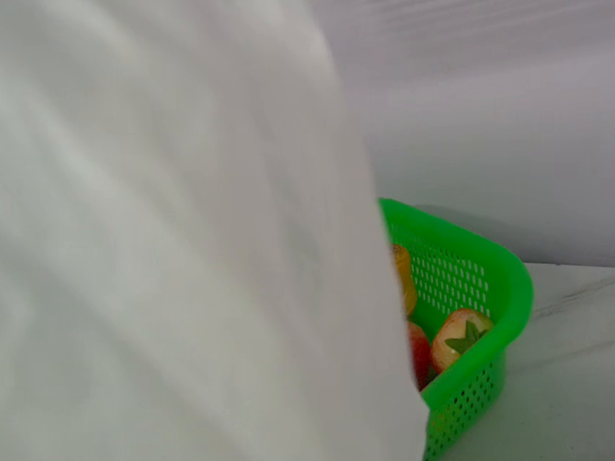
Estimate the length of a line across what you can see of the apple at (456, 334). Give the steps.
Actual span: about 5.0 cm
Edge pixels: (431, 358), (480, 313)
Span in pixels = sqrt((480 - 431)^2 + (358 - 313)^2) = 67 px
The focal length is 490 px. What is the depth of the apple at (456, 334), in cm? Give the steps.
Distance from the camera = focal length * actual span / span in pixels = 490 * 5.0 / 67 = 36.6 cm
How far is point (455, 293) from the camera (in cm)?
43.6
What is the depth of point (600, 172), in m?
0.442
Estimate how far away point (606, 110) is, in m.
0.412
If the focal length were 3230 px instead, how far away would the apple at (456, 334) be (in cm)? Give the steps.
Distance from the camera = focal length * actual span / span in pixels = 3230 * 5.0 / 67 = 241.0 cm
